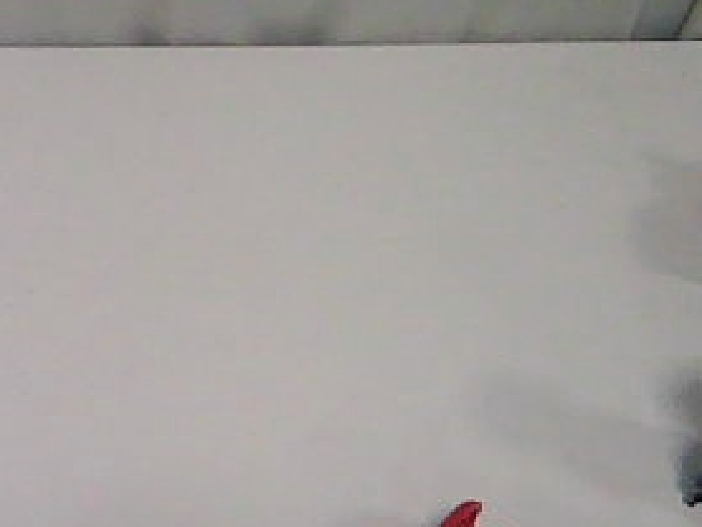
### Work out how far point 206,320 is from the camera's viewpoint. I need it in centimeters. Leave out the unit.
51.3

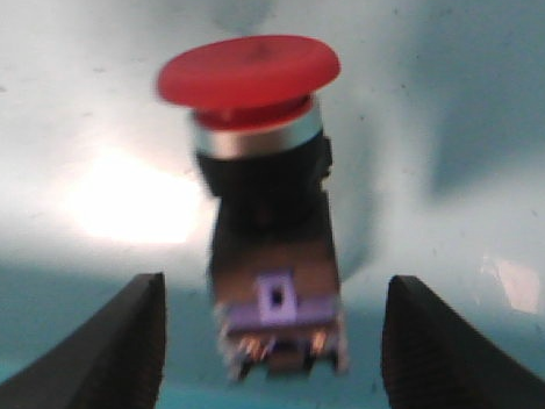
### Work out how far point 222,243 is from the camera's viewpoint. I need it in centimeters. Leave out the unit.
12.8

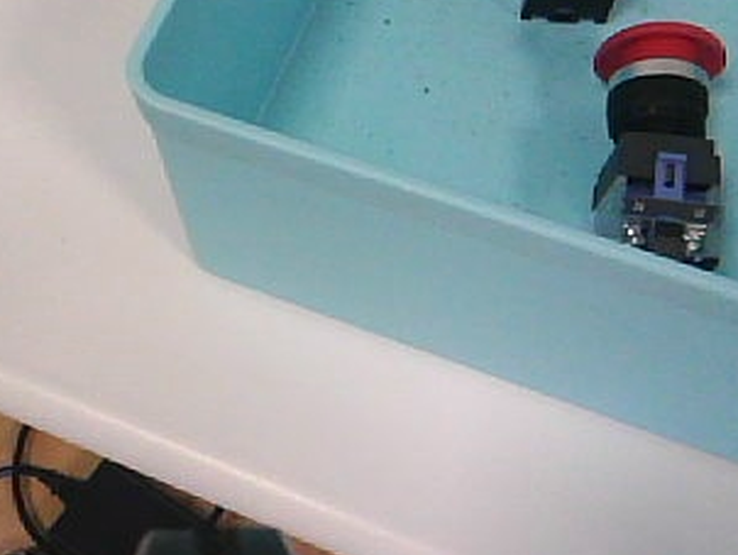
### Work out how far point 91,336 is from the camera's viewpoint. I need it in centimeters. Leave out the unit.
37.2

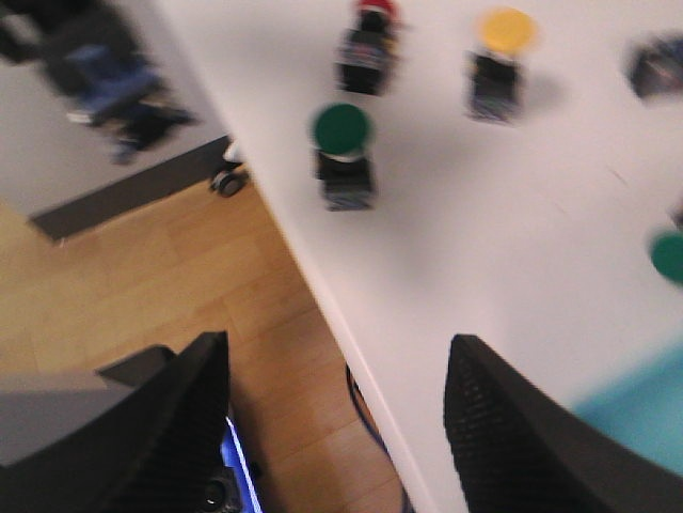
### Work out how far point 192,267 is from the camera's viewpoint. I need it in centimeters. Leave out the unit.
123.2

